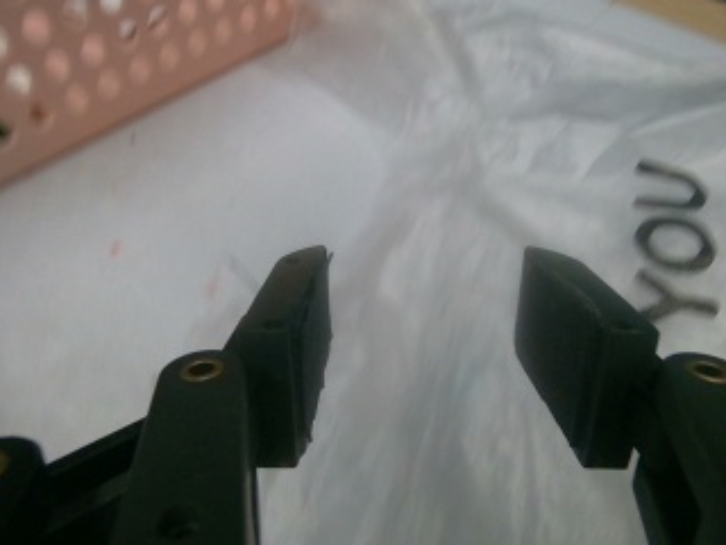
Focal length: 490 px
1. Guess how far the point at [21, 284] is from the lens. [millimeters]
184 millimeters.
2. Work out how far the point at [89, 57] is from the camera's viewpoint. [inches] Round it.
8 inches.
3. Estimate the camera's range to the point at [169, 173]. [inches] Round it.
9 inches.
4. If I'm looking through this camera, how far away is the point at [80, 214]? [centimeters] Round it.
20 centimeters.
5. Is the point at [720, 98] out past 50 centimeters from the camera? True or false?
False.
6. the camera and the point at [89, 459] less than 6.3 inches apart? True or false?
True.
